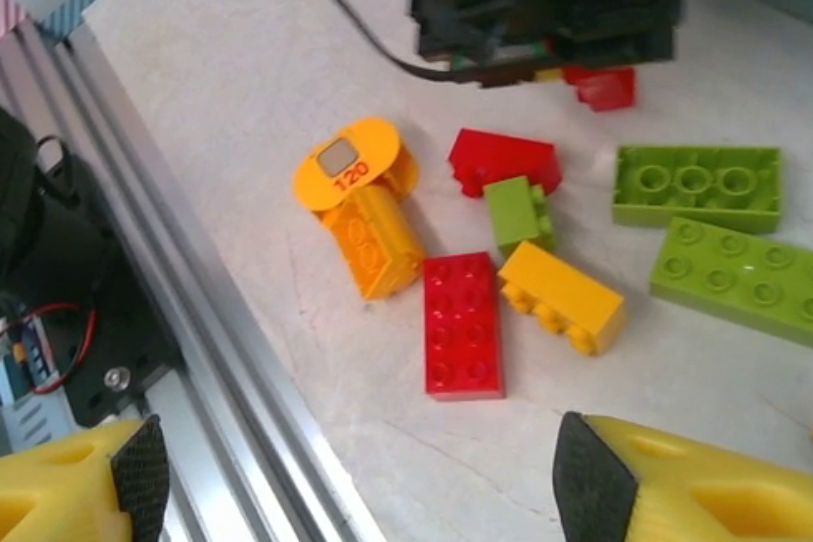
**Question:** If a scanner read the photo column by column starting from the right, which would it reach first: the small green brick at x=520, y=212 or the round disc?
**Answer:** the small green brick

**Question:** Claim one: the small green brick at x=520, y=212 sits left of the round disc. Claim two: the small green brick at x=520, y=212 sits right of the round disc. Which claim is false, the first claim or the second claim?
**Answer:** the first claim

**Question:** Does a band rising from the image's bottom edge touch the yellow brick at x=561, y=297 before it touches the small green brick at x=520, y=212?
**Answer:** yes

**Question:** After spinning the image a half circle, would the yellow brick at x=561, y=297 lie right or left of centre?
**Answer:** left

